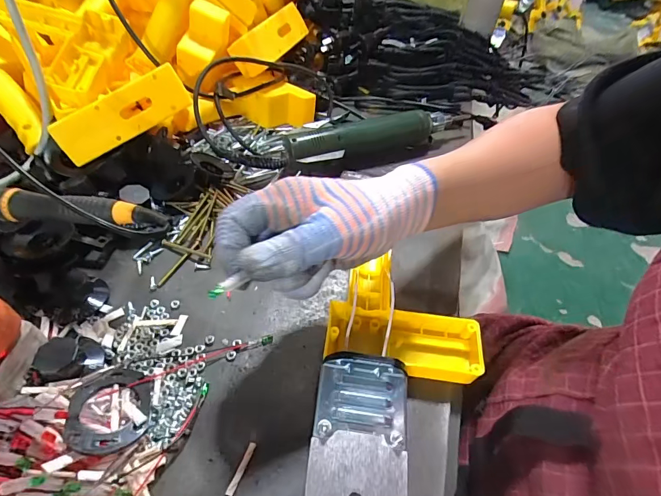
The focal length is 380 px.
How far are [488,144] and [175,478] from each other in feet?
1.09

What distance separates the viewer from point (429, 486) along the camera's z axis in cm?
25.3

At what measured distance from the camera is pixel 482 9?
64.2 cm

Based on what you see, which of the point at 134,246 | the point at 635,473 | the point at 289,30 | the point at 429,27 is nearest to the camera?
the point at 635,473

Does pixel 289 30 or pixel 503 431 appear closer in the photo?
pixel 503 431

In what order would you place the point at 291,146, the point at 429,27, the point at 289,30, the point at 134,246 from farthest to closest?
1. the point at 429,27
2. the point at 289,30
3. the point at 291,146
4. the point at 134,246

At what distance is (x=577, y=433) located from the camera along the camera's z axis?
0.29 meters

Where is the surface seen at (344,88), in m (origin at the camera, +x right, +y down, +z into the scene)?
(0.021, -0.239, 0.575)

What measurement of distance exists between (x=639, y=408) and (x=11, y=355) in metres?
0.39

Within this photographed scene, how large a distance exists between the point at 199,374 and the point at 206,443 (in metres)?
0.05

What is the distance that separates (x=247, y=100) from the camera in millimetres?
464

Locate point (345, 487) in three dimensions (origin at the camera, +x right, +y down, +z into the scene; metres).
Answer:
(0.009, 0.141, 0.228)

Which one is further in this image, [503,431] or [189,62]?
[189,62]

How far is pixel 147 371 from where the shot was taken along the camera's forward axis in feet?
0.93

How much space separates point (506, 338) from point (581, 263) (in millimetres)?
1178

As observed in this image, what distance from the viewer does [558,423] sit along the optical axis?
30.3 centimetres

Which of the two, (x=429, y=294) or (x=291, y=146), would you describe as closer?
(x=429, y=294)

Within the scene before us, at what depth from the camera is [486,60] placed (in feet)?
2.07

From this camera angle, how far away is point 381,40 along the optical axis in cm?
56.9

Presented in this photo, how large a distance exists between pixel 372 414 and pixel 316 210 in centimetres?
13.7

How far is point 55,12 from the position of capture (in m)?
0.41

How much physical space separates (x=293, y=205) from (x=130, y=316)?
0.608ft

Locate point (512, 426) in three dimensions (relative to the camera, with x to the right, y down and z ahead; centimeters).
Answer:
(14.6, 14.4, 31.7)
